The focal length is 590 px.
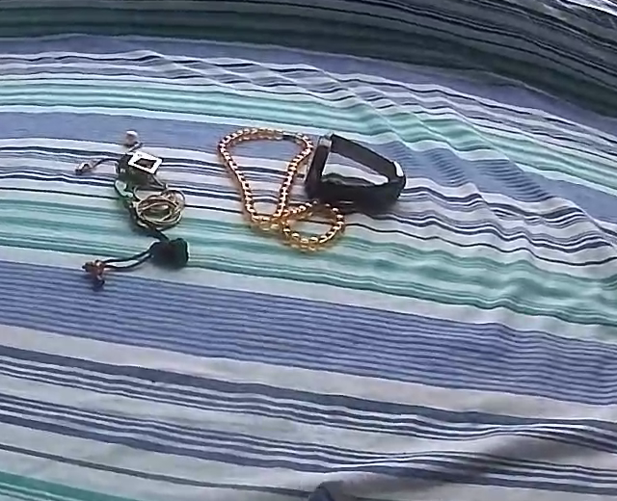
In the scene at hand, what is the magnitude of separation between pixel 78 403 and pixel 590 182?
1.634ft

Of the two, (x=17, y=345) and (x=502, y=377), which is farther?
(x=502, y=377)

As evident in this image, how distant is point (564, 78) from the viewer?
27.29 inches

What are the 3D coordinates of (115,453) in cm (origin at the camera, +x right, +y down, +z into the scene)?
(-8.5, 9.2, 24.6)

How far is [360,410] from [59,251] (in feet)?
0.676

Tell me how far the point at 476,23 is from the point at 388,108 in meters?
0.218

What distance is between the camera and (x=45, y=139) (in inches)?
17.55

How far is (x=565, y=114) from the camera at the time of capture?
2.142ft

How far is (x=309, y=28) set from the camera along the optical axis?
0.673m

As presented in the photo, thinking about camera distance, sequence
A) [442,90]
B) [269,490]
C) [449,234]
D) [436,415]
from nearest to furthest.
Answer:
[269,490], [436,415], [449,234], [442,90]

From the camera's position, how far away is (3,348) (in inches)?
10.95

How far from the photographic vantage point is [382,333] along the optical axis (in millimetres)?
334

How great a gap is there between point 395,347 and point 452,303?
0.197 feet

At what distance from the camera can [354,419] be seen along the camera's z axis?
0.931ft

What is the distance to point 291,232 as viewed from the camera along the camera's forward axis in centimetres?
38.4

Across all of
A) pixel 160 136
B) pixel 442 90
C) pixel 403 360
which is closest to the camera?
pixel 403 360

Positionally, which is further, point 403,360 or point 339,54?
point 339,54

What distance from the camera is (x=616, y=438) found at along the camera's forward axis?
302 mm

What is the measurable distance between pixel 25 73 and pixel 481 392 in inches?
20.63

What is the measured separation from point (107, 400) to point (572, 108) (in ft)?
2.124

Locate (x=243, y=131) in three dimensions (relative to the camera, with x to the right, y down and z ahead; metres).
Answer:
(-0.051, -0.098, 0.482)

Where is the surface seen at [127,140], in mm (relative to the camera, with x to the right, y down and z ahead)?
(-140, -90, 452)
